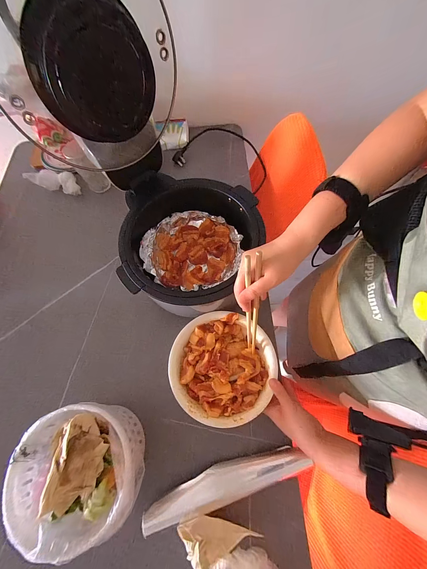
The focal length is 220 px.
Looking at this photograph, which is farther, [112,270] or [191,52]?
[191,52]

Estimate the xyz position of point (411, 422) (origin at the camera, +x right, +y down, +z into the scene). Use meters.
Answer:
(0.292, 0.203, 0.320)

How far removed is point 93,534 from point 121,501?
0.180ft

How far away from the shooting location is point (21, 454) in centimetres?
32.9

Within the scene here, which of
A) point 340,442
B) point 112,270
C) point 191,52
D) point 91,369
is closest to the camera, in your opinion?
point 340,442

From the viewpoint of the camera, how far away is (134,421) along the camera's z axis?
0.410 metres

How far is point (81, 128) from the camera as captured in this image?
318mm

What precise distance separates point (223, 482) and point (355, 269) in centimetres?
43.7

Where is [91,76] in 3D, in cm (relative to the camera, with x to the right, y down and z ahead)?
(-15.9, -27.3, 28.4)

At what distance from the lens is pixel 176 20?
595 millimetres

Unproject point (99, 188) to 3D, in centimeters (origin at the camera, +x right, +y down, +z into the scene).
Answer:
(-34.5, -29.2, 65.9)

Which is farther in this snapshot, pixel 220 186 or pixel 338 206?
pixel 220 186

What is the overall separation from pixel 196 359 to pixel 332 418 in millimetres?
443

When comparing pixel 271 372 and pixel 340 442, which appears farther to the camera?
pixel 271 372

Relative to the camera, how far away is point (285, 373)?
3.574 feet

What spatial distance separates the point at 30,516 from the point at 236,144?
96.3cm

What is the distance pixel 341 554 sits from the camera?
1.548 feet

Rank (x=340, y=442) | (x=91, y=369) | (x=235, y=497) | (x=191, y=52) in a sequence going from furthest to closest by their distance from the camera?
(x=191, y=52) > (x=91, y=369) > (x=235, y=497) > (x=340, y=442)

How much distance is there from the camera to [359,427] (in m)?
0.336

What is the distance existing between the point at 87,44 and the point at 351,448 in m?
0.636

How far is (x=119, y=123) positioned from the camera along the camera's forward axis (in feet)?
1.110

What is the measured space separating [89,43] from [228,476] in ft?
2.209

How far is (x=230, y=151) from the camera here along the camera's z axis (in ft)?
2.357
